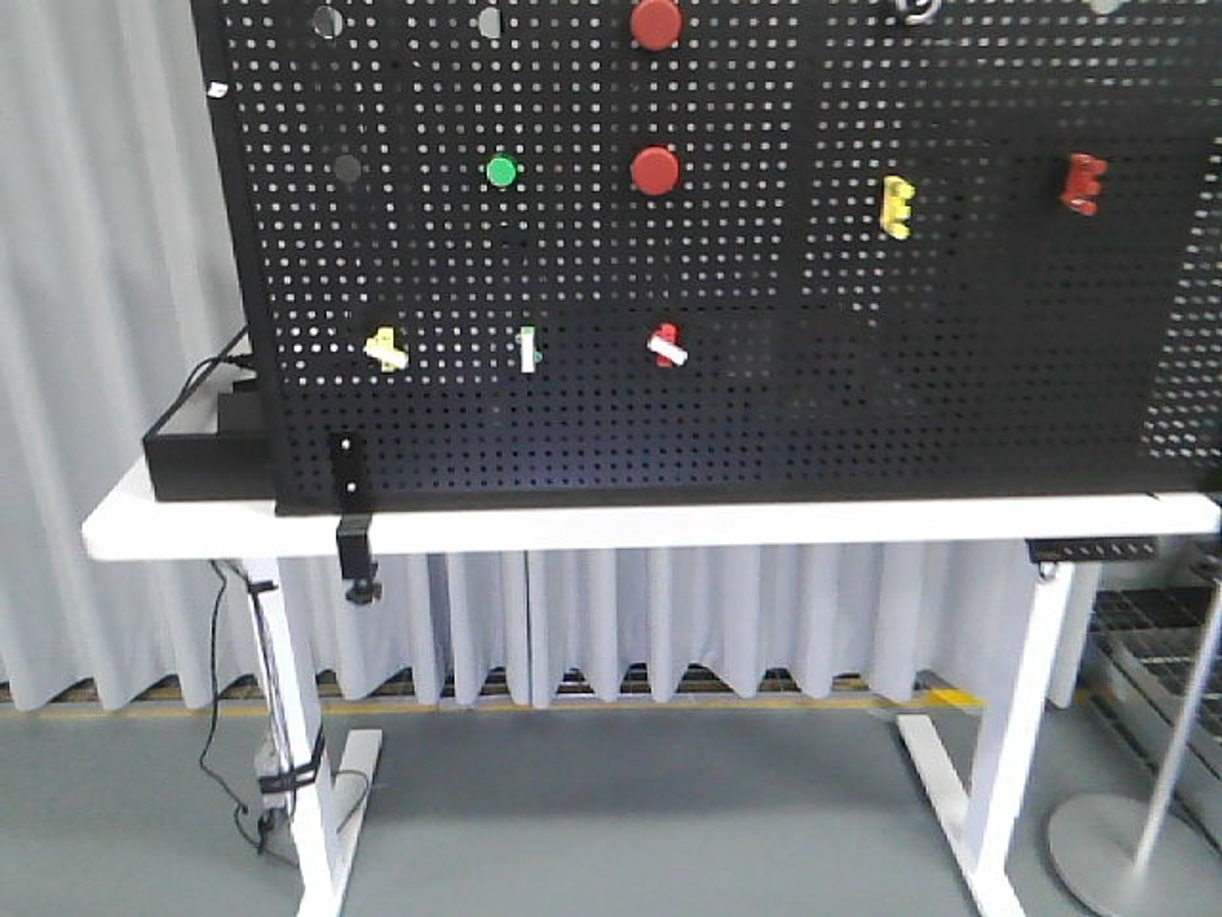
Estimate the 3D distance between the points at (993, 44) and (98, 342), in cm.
152.5
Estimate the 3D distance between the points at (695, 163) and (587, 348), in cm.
18.9
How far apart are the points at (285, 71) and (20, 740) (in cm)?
158.0
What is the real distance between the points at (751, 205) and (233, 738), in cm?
158.2
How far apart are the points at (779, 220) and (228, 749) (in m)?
1.527
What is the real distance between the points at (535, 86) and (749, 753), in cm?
140.0
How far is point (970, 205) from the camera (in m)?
0.835
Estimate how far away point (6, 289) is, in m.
1.521
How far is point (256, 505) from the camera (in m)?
0.953
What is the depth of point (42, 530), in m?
1.792
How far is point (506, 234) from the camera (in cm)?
81.8
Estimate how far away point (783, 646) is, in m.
1.932
